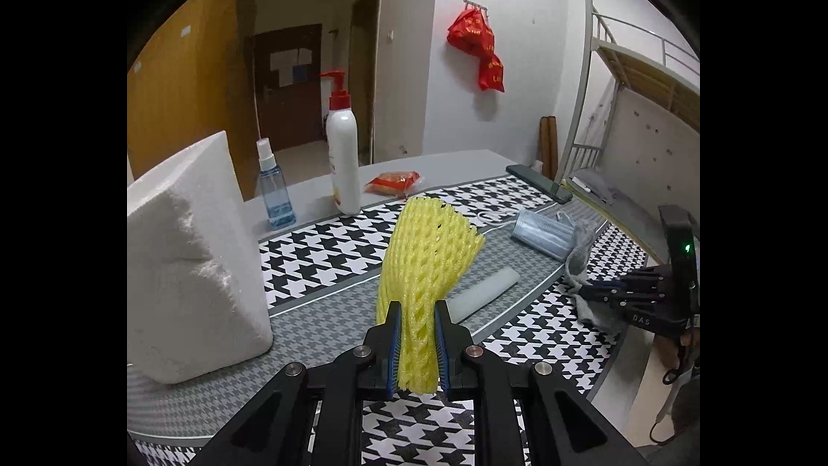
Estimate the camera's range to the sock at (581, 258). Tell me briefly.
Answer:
Approximately 232 mm.
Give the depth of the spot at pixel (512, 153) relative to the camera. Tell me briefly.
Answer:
About 1855 mm.
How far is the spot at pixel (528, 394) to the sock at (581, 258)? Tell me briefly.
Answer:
I get 249 mm.
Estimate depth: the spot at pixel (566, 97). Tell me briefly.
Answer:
Maybe 1643 mm.
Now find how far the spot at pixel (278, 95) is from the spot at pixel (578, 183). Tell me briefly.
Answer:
About 3815 mm apart.
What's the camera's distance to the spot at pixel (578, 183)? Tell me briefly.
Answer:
It's about 1221 mm away.
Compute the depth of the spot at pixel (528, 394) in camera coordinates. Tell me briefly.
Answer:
The spot at pixel (528, 394) sits about 56 mm away.
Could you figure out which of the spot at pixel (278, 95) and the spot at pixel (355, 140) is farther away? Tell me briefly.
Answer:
It would be the spot at pixel (278, 95).
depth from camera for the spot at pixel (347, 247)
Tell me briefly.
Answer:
I'd estimate 266 mm.
